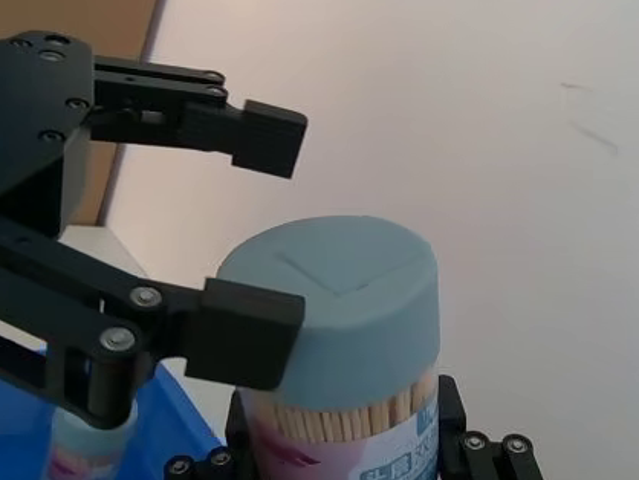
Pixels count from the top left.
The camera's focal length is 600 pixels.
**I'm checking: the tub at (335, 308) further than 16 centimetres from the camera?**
No.

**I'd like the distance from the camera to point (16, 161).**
Close to 11.2 centimetres.

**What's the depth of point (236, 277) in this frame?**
It's 12.3 centimetres away.

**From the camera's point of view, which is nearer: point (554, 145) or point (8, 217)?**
Point (8, 217) is nearer.

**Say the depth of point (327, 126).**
The depth is 52.2 centimetres.

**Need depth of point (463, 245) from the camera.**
The camera is 42.0 centimetres from point (463, 245).

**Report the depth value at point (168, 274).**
70.3 centimetres from the camera.

